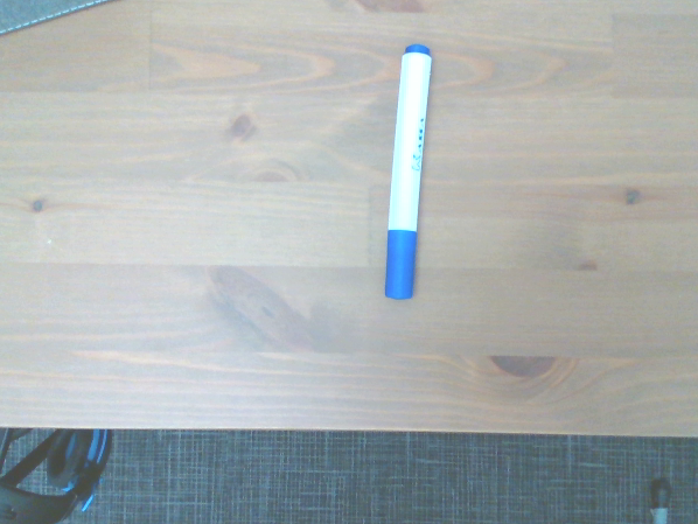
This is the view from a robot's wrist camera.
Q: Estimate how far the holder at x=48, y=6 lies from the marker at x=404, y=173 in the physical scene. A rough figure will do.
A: 20cm
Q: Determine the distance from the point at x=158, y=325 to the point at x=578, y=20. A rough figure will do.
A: 27cm
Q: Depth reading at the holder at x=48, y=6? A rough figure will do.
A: 37cm
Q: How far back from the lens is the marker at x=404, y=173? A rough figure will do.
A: 36cm
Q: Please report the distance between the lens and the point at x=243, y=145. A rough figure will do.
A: 37cm
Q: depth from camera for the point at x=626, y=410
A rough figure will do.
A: 36cm
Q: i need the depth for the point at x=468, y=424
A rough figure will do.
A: 36cm
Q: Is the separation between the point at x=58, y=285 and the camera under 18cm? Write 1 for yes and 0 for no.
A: 0
